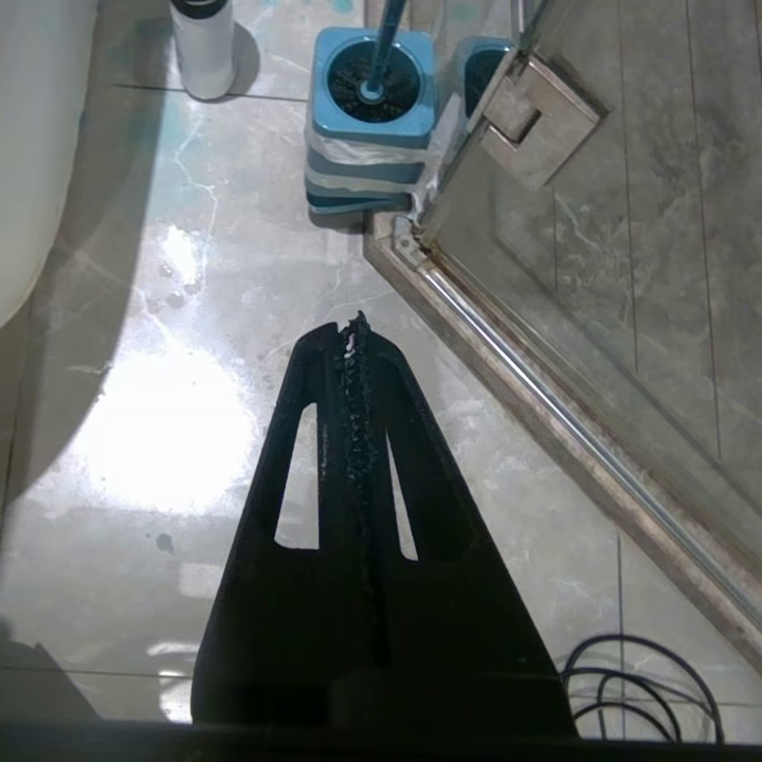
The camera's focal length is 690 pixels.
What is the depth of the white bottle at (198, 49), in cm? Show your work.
True span ≈ 5.4 cm
Opposite edges: (177, 50), (233, 48)
Span in pixels = √((233 − 177)² + (50 − 48)²) = 56 px
Depth = focal length × true span ÷ span in pixels = 690 × 5.4 ÷ 56 = 66.5 cm
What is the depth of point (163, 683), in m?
0.615
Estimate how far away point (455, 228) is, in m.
0.588
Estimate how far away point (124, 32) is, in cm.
74.9
